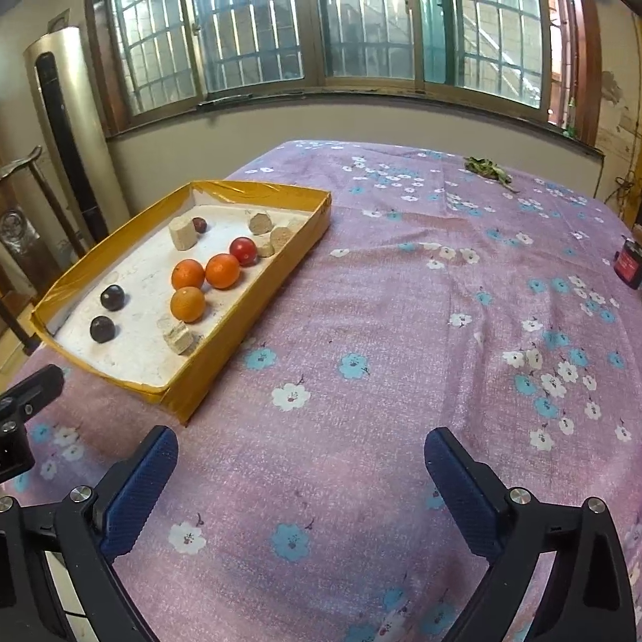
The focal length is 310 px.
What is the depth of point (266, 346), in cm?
24.6
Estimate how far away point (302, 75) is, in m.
1.123
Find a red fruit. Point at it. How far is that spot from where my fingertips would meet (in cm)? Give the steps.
Where the fingertips would meet: pixel (300, 426), depth ≈ 12.9 cm
Red fruit: pixel (243, 251), depth ≈ 30.6 cm
Ahead = object depth - fingertip depth = 30.6 - 12.9 = 17.7 cm
Right of the fingertips ≈ -5.6 cm
Down from the fingertips ≈ -12.7 cm
Straight-line distance = sqrt(ahead^2 + right^2 + down^2) = sqrt(17.7^2 + (-5.6)^2 + (-12.7)^2) = 22.5 cm
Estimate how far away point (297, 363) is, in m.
0.233
